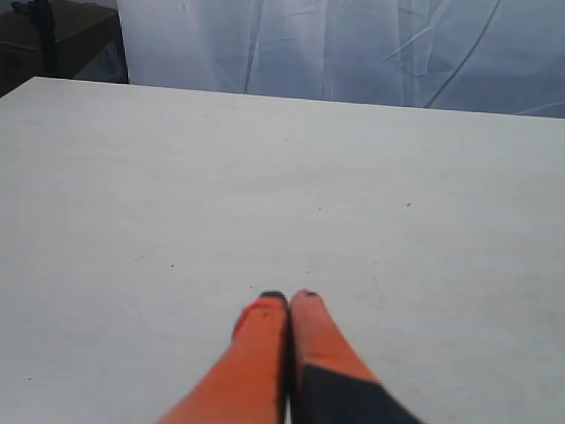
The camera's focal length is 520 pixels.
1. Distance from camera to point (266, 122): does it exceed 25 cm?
Yes
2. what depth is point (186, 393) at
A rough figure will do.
Roughly 31 cm
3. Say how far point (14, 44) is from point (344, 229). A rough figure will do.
Roughly 64 cm
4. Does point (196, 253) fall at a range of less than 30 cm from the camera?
No
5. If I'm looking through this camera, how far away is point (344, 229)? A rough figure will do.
Roughly 45 cm
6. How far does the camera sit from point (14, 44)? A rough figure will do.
Roughly 79 cm
